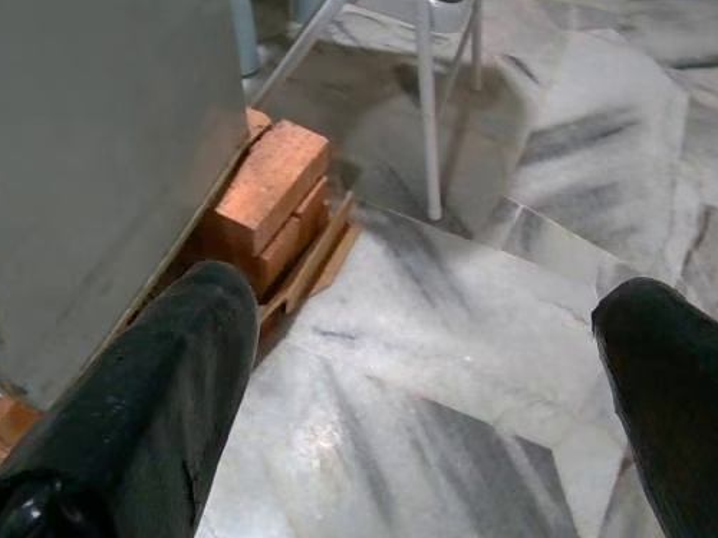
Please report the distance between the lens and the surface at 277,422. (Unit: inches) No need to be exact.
32 inches

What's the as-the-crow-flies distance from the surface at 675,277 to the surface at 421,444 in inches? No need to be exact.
22 inches

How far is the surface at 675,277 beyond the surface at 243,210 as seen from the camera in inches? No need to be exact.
9 inches

